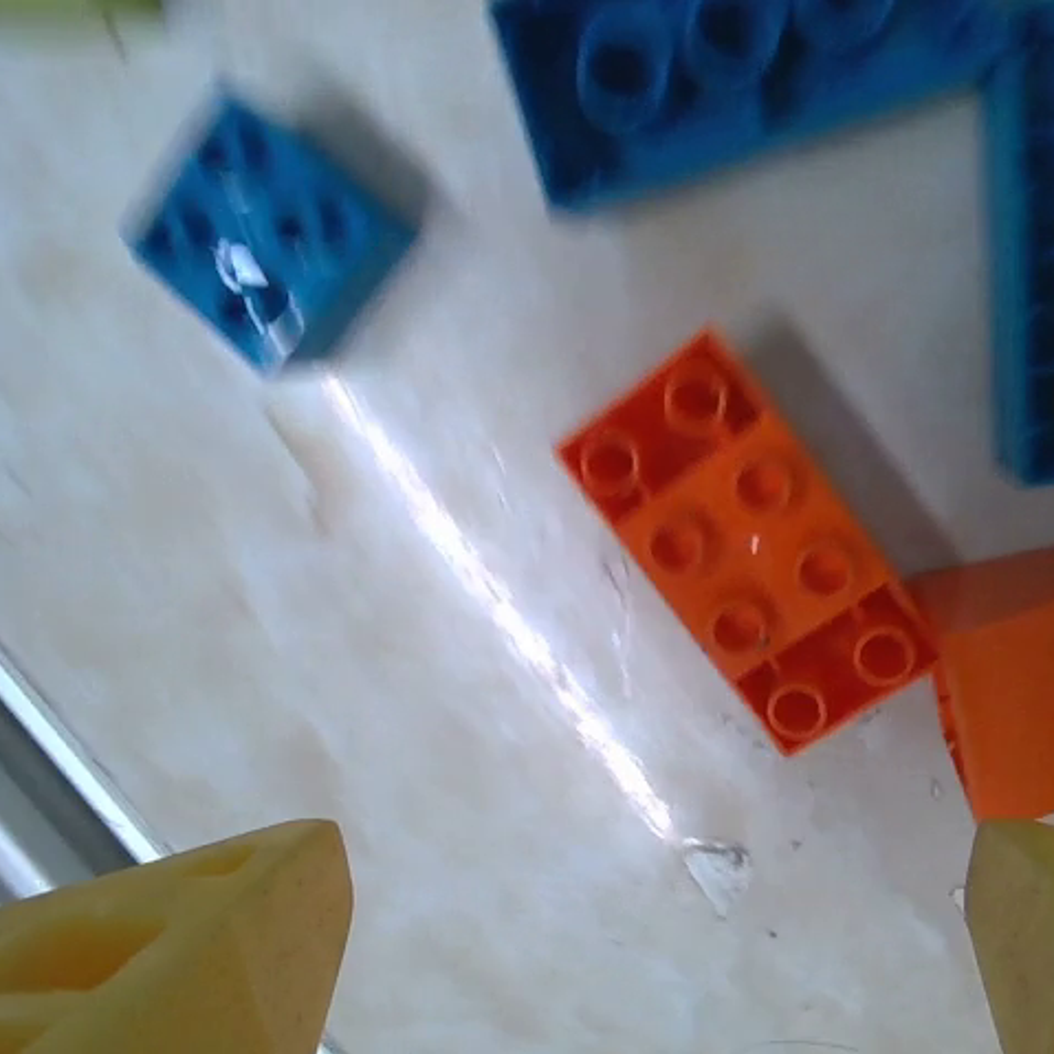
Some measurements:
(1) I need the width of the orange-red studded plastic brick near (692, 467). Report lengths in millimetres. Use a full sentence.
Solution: The estimated width of the orange-red studded plastic brick near (692, 467) is 31 millimetres.
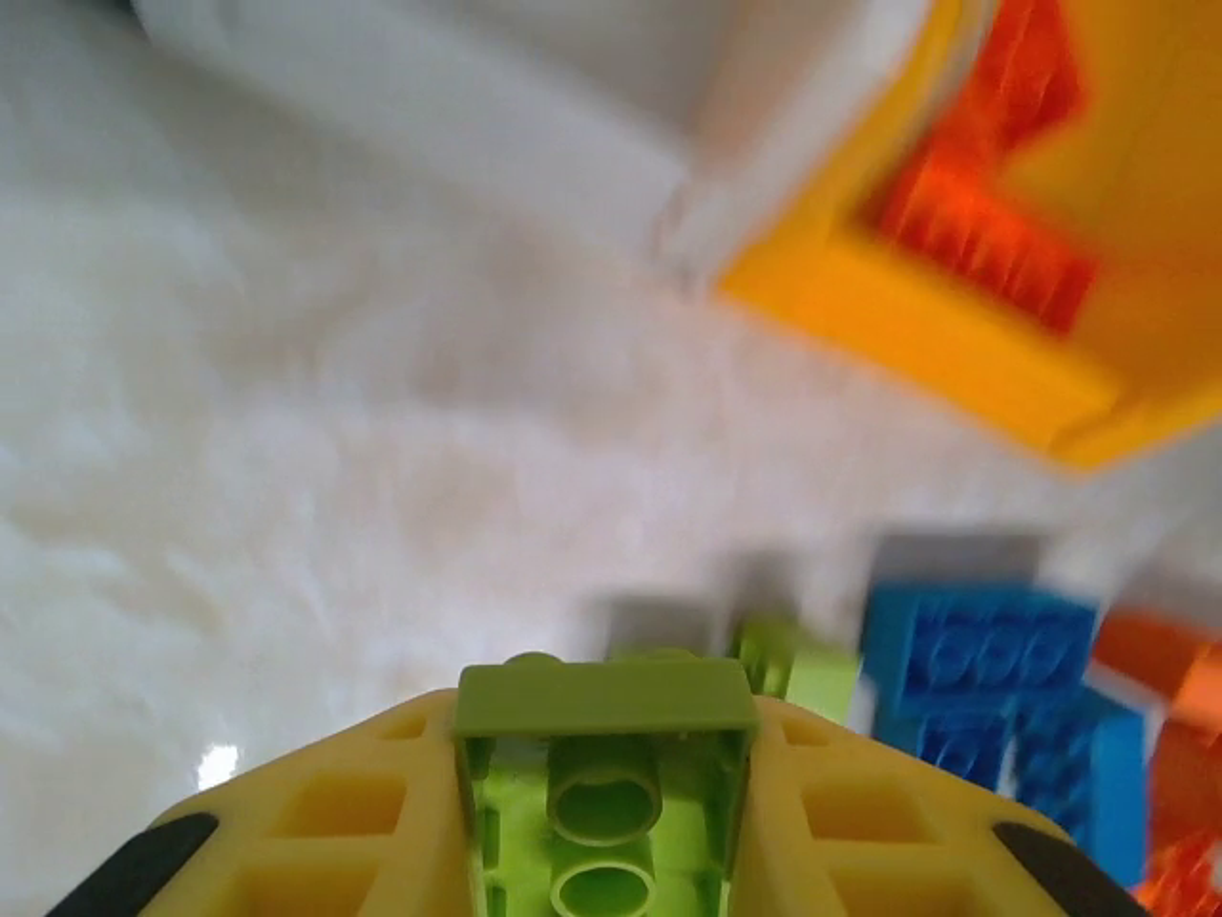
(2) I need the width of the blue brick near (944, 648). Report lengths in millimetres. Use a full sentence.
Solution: The estimated width of the blue brick near (944, 648) is 36 millimetres.
